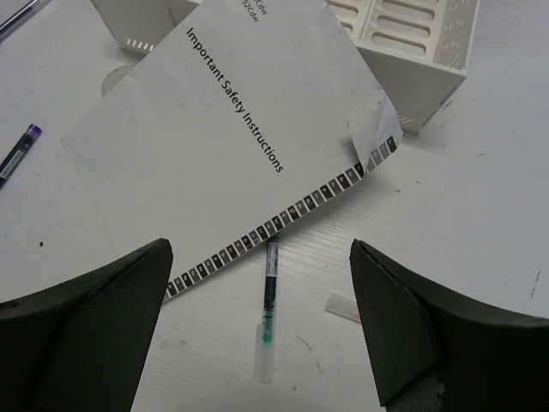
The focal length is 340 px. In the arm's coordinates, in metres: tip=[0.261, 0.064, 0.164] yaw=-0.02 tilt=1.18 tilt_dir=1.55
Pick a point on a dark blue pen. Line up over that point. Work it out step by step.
Dark blue pen: pixel (33, 132)
Where the gripper would land: (268, 279)
Error right in the picture ≈ -0.232 m
Error up in the picture ≈ 0.138 m
Picture right, in the arm's axes = (cos(yaw), sin(yaw)) = (cos(-0.02), sin(-0.02)) = (1.000, -0.020)
Picture up, in the arm's axes = (-sin(yaw), cos(yaw)) = (0.020, 1.000)
Move = error right · picture right + error up · picture up = -0.232 · (1.000, -0.020) + 0.138 · (0.020, 1.000) = (-0.229, 0.143) m
Goal = tip + move = (0.261, 0.064) + (-0.229, 0.143) = (0.032, 0.207) m
Length of the move = √((-0.229)² + 0.143²) = 0.270 m
Already lined up (within 0.02 m)? 0.270 ≥ 0.02, so no
